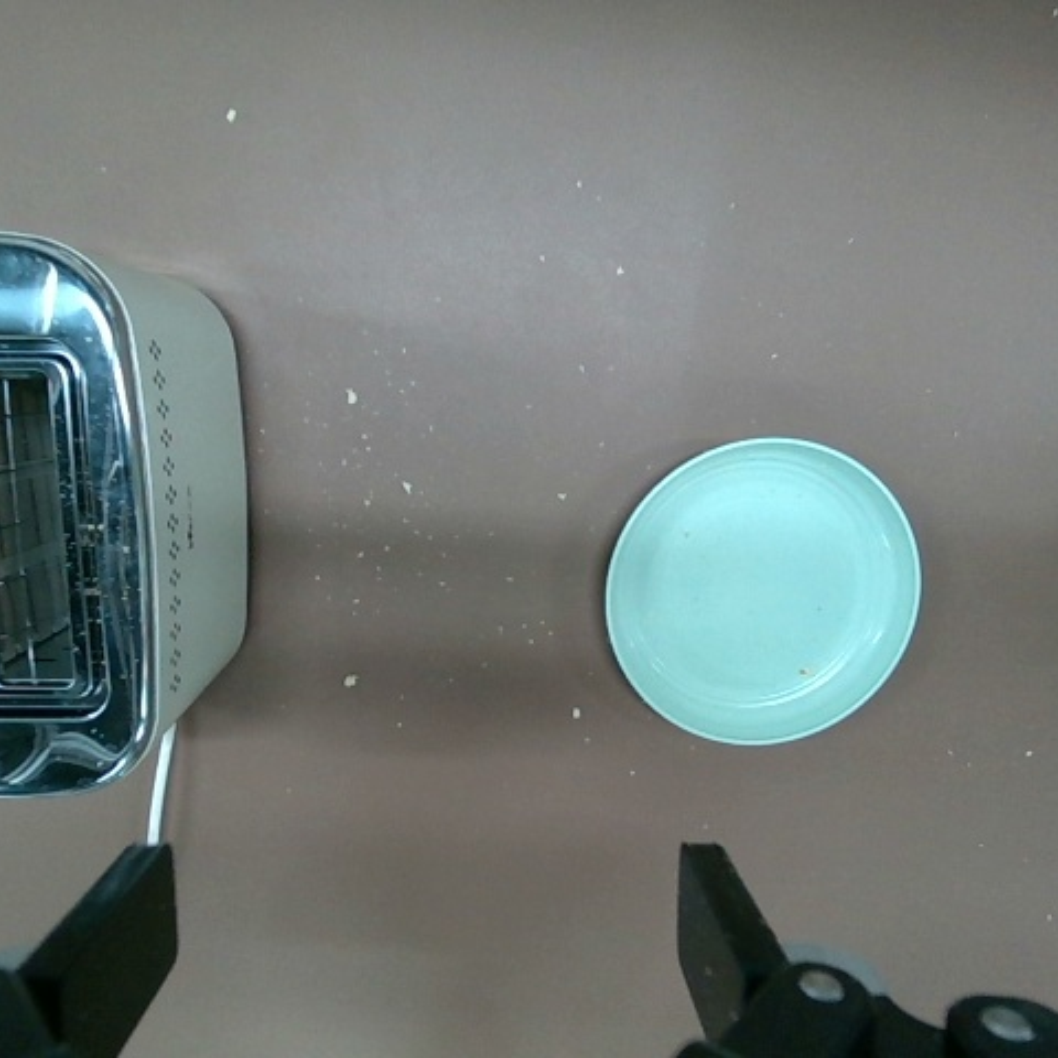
(1) Which way along the image's horizontal axis does the plate near 763,600 need to go to meet the toaster? Pick left or right.
1: right 2: left
Solution: 2
(2) vertically in the picture, does the plate near 763,600 go down or up to reach the toaster?
1: down 2: up
Solution: 2
(3) Quick one: is the plate near 763,600 closer to the lens than the toaster, or farther?
1: closer 2: farther
Solution: 2
(4) Is the plate near 763,600 too wide to fit between the fingers when they open to 30cm?
1: Yes 2: No
Solution: 2
